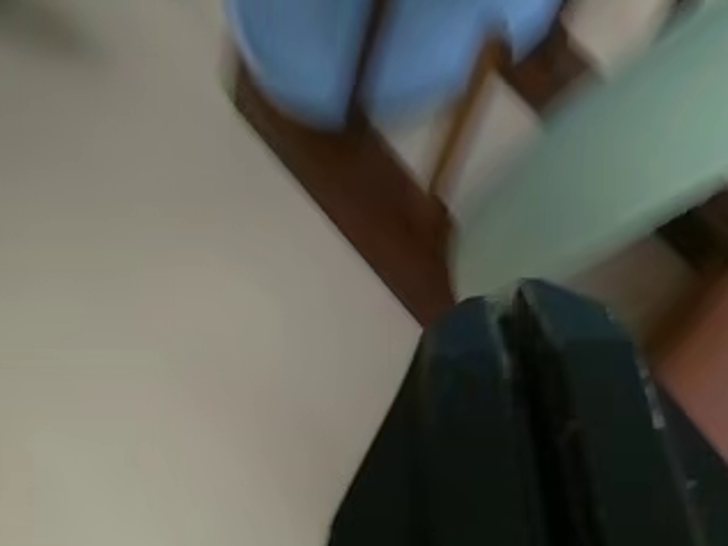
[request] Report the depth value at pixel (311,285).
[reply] 282 mm.
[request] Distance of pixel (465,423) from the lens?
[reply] 68 mm.
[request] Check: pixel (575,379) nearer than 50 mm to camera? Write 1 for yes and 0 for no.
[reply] 0
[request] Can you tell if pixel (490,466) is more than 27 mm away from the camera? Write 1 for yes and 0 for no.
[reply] 1
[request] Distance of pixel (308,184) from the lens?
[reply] 288 mm.
